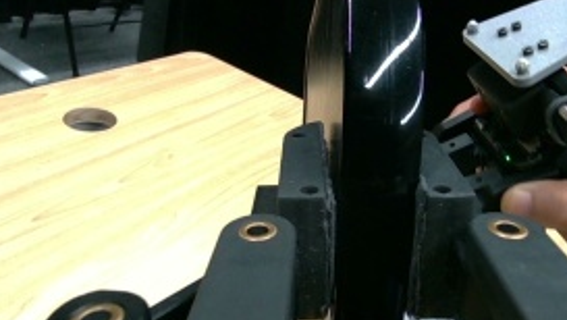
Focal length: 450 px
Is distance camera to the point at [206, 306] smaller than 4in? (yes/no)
Yes
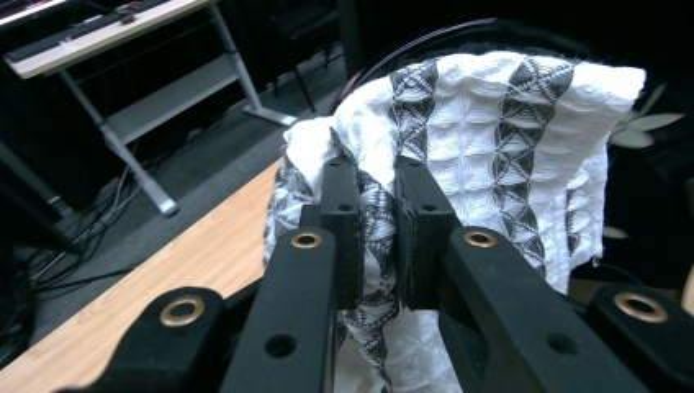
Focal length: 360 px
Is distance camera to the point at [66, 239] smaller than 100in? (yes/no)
Yes
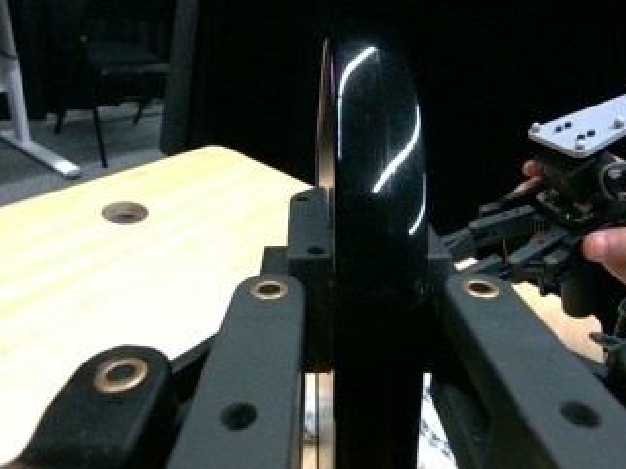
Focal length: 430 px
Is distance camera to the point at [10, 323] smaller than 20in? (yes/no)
Yes
